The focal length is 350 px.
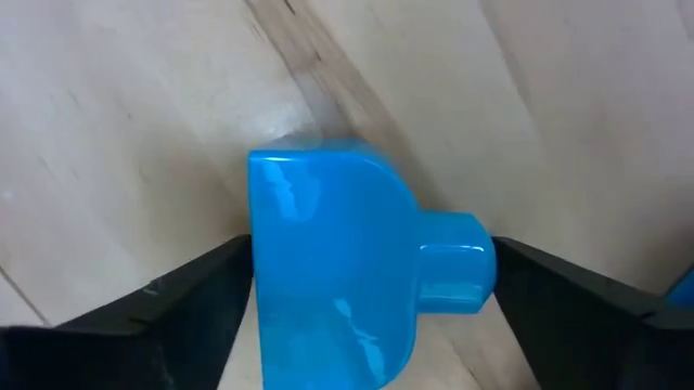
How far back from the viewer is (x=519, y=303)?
9.1 centimetres

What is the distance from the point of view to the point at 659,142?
0.100m

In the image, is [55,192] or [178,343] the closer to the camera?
[178,343]

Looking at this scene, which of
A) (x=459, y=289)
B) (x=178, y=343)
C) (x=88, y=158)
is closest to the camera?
(x=178, y=343)

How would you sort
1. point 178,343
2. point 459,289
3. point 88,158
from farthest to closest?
point 88,158, point 459,289, point 178,343

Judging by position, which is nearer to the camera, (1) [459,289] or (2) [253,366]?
(1) [459,289]

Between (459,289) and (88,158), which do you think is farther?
(88,158)

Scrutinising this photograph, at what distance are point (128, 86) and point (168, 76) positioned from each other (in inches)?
0.50

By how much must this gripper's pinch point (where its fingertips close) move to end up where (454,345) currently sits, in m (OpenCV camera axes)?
(0.026, 0.033, 0.009)

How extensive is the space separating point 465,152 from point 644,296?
0.053 meters

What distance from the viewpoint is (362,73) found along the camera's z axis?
0.099m

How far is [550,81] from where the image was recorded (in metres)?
0.098

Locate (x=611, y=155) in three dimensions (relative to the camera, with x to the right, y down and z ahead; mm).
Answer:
(77, -11, 102)

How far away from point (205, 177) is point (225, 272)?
36 mm

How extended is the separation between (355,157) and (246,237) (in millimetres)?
45

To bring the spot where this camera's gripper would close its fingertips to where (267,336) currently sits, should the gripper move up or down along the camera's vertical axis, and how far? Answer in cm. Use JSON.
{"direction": "down", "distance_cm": 1.7}

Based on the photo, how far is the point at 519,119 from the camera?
0.100 metres

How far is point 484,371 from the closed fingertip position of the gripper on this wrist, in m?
0.058

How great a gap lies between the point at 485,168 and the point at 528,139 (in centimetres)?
1.5

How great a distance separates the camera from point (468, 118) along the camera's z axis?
0.331 feet

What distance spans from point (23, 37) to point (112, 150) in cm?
3.8

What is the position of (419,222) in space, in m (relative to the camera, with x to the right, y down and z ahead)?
(0.017, 0.007, 0.083)

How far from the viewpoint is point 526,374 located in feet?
0.394

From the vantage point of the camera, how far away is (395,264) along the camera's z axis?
83 millimetres

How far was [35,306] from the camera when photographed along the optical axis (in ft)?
0.399

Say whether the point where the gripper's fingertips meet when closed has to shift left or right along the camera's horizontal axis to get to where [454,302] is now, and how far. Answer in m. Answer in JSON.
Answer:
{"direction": "right", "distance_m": 0.017}

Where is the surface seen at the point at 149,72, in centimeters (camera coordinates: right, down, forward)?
(-5.7, -3.5, 10.1)
